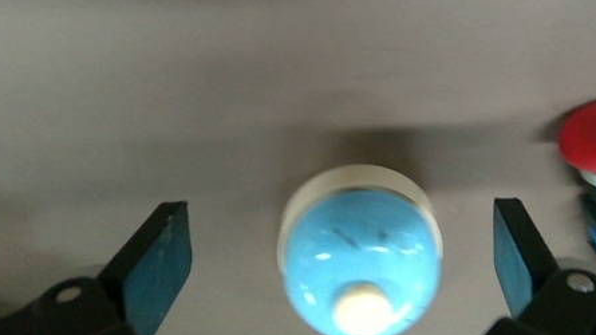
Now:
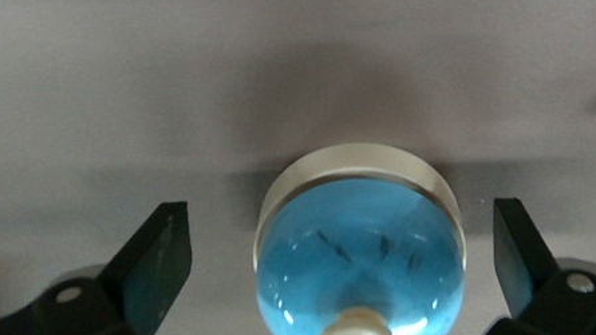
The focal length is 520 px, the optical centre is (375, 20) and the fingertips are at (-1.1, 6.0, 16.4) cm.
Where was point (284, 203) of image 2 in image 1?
[305, 208]
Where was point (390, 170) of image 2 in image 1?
[386, 185]
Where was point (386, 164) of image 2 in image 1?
[382, 180]
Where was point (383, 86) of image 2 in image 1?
[379, 122]
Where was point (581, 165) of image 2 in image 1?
[525, 181]
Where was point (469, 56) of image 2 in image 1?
[442, 100]
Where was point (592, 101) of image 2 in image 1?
[532, 133]
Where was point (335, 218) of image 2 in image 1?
[347, 220]
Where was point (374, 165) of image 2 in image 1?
[373, 181]
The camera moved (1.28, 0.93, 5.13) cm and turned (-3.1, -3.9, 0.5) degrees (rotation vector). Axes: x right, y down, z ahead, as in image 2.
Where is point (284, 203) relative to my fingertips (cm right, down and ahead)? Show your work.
Same point in image 1: (305, 208)
Lens distortion: small
Without the rotation = (305, 208) rotated by (3.1, 3.9, -0.5) degrees = (343, 176)
Disparity in x = 343 - 284 = 59 px
Pixels from centre = 343 - 375 = -32 px
Depth = (focal length * move right - pixels from centre * move ahead) / disparity = (520 * 1.28 - (-32) * 5.13) / 59 = (665.6 - (-164.16)) / 59 = 829.76 / 59 = 14.1 cm
Right of the camera = (x - centre x) * depth / focal length = (284 - 375) * 14.1 / 520 = -2.5 cm
Down from the camera = (y - centre y) * depth / focal length = (203 - 20) * 14.1 / 520 = 5.0 cm
Offset = (right, down, depth) - fingertips = (-2.5, 5.0, 14.1) - (-1.1, 6.0, 16.4) = (-1.4, -1.0, -2.3) cm
Would closing now pinch that exact spot? maybe
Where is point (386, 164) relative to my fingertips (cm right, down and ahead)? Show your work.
Same point in image 1: (382, 180)
Lens distortion: small
Without the rotation = (382, 180) rotated by (3.1, 3.9, -0.5) degrees = (418, 150)
Disparity in x = 418 - 386 = 32 px
Pixels from centre = 418 - 375 = 43 px
Depth = (focal length * move right - pixels from centre * move ahead) / disparity = (520 * 1.28 - 43 * 5.13) / 32 = (665.6 - 220.59) / 32 = 445.01 / 32 = 13.9 cm
Right of the camera = (x - centre x) * depth / focal length = (386 - 375) * 13.9 / 520 = 0.3 cm
Down from the camera = (y - centre y) * depth / focal length = (164 - 20) * 13.9 / 520 = 3.8 cm
Offset = (right, down, depth) - fingertips = (0.3, 3.8, 13.9) - (-1.1, 6.0, 16.4) = (1.4, -2.2, -2.5) cm
Would closing now pinch that exact spot? no
